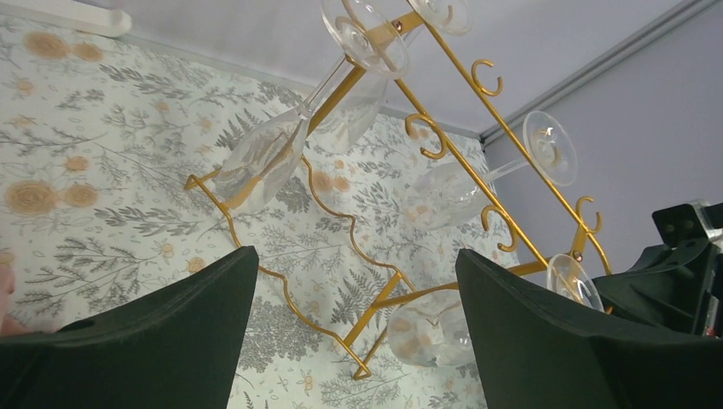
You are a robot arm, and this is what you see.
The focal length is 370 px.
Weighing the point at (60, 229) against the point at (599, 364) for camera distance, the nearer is the point at (599, 364).
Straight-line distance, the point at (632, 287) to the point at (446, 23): 268 millimetres.
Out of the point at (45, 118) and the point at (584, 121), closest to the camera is the point at (45, 118).
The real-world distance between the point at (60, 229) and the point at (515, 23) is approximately 733 millimetres.
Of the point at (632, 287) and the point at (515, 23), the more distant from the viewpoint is the point at (515, 23).
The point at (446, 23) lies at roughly 302 millimetres from the camera.
